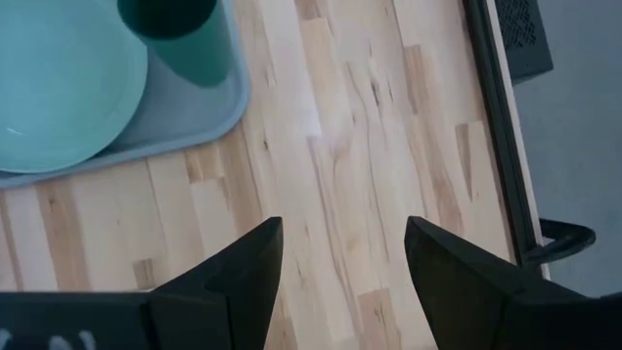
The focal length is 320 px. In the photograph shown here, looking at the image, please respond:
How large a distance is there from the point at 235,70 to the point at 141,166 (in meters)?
0.166

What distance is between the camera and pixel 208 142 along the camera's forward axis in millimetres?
398

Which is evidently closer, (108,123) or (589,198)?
(108,123)

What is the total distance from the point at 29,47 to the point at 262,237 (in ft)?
1.519

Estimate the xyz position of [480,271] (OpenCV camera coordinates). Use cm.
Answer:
(3.6, 2.0, 6.6)

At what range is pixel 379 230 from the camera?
41.6 centimetres

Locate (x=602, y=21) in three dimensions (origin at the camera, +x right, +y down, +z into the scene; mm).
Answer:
(1252, -661, 1341)

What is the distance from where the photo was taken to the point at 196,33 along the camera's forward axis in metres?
0.252

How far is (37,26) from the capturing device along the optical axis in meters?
0.377

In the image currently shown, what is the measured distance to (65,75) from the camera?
1.243 ft

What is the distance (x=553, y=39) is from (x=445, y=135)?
133.1cm

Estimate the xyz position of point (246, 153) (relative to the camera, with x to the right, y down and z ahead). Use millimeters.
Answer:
(-81, -28, 402)

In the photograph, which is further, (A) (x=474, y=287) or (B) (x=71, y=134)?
(B) (x=71, y=134)

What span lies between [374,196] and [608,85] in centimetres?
157.0

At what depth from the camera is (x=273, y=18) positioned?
40.8cm

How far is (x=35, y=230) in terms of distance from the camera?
37.9 centimetres

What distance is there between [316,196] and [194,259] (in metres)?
0.172

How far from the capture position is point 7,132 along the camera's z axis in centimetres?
37.0

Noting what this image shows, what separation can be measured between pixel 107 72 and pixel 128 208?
167mm

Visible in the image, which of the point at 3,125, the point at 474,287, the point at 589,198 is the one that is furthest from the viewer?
the point at 589,198

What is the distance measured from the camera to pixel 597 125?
1336 mm

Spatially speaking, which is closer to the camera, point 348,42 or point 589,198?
point 348,42

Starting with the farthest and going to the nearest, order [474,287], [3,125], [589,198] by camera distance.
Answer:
[589,198], [3,125], [474,287]
